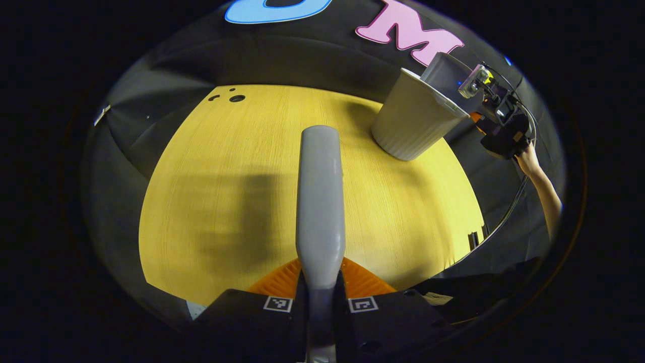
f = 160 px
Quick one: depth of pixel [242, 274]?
The camera is 22 centimetres from pixel [242, 274].
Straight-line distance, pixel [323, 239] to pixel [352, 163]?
It's about 33 centimetres.
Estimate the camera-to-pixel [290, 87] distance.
It's 56 centimetres away.
